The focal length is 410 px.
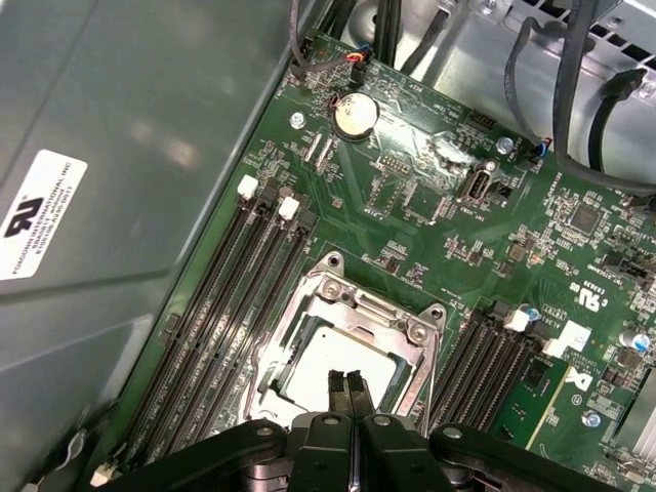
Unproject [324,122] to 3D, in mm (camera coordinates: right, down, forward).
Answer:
(-1, -64, 199)

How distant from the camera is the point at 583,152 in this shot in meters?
0.213

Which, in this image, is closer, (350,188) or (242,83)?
(242,83)

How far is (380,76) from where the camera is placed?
0.199 m

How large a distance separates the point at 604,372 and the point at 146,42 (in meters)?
0.238

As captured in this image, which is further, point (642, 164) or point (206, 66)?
point (642, 164)

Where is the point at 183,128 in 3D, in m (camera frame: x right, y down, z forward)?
(-0.047, -0.042, 0.134)

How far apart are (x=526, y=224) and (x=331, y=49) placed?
130 millimetres

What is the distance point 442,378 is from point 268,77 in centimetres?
16.7

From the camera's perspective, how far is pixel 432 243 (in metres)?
0.200

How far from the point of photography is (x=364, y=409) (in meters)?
0.126

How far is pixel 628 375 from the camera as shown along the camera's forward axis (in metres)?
0.201

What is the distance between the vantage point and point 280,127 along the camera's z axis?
19.9cm

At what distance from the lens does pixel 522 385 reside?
0.191 meters

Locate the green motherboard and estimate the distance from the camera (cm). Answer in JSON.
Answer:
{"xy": [431, 205], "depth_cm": 20.0}

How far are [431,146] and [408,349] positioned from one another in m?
0.099

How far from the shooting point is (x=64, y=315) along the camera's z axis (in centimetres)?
11.9
